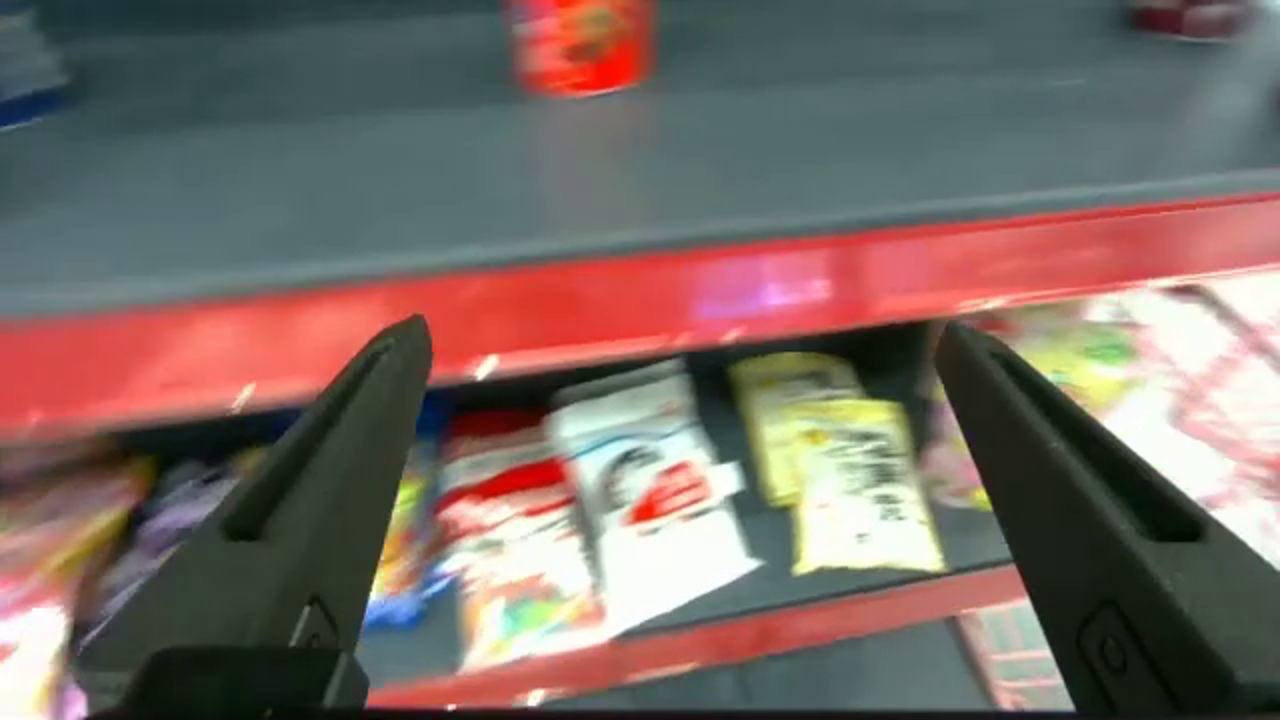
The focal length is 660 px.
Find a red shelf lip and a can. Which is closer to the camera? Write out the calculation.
Red shelf lip: pixel (221, 357), depth ≈ 25.5 cm
Can: pixel (585, 39), depth ≈ 35.0 cm
Comparison: 25.5 < 35.0
Answer: red shelf lip
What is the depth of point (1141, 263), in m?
0.304
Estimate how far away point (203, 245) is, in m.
0.274
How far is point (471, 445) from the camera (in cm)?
69.4
